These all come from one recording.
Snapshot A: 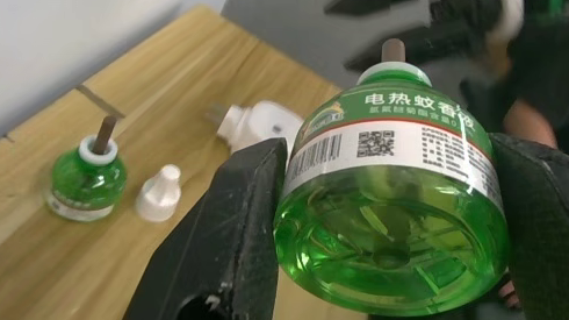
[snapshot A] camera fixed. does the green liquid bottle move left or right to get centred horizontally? left
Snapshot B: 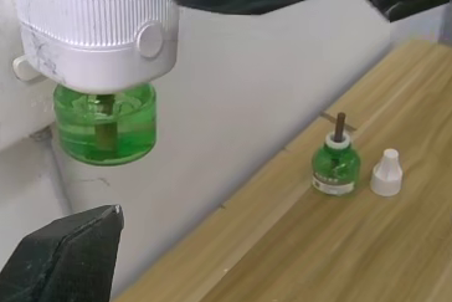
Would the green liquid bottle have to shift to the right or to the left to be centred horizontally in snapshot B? right
